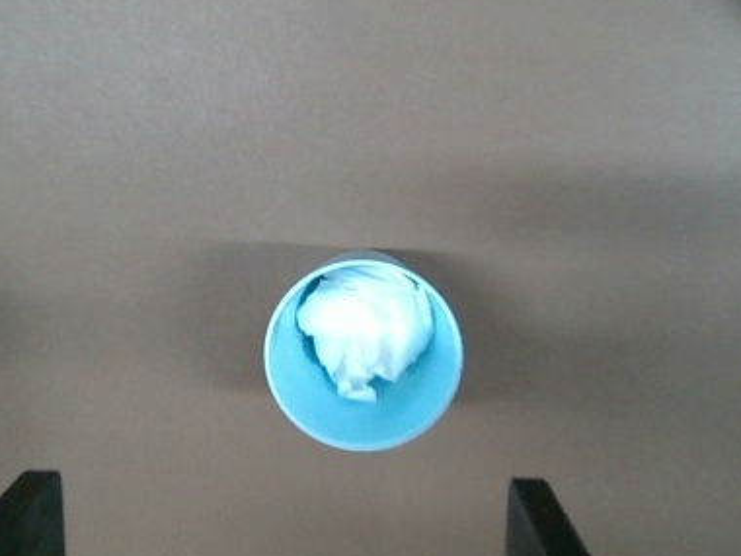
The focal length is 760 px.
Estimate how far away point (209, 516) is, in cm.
39.6
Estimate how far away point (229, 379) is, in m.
0.383
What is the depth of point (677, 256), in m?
0.366
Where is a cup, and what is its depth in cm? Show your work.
Pixel: (408, 408)
Edge pixels: (286, 297), (442, 414)
Size in the image = sqrt((442 - 286)^2 + (414 - 297)^2) = 195 px
True size ≈ 8.4 cm
Depth = focal length * true size / size in the image = 760 * 8.4 / 195 = 32.7 cm
